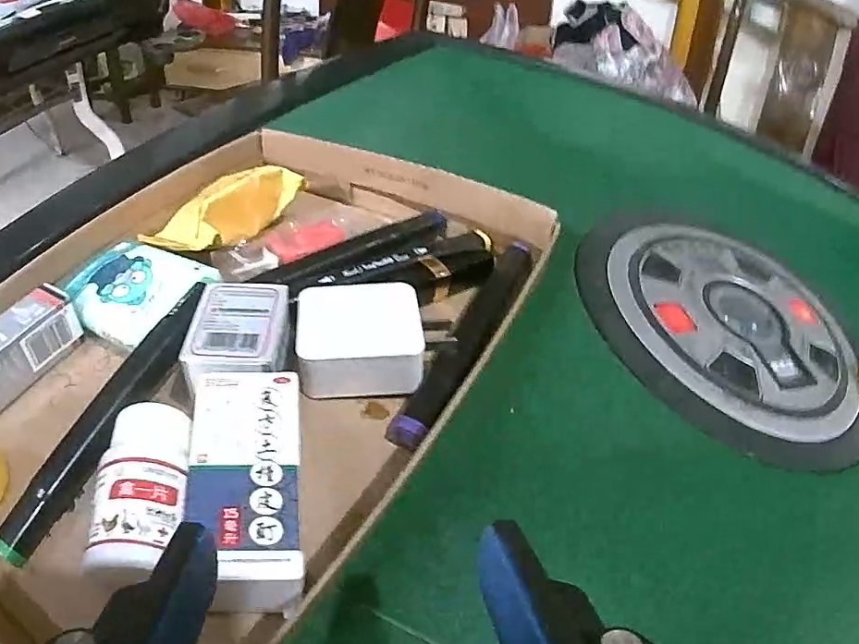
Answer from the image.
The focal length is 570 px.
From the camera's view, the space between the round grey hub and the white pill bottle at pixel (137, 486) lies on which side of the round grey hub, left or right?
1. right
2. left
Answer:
2
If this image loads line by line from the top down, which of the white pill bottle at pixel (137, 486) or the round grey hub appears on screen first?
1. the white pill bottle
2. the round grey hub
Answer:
2
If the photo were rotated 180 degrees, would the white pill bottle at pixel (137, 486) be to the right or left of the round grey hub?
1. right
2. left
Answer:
1
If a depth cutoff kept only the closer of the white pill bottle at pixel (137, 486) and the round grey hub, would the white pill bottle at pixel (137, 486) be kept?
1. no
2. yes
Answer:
2
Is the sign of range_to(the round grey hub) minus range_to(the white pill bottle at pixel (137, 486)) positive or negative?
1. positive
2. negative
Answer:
1
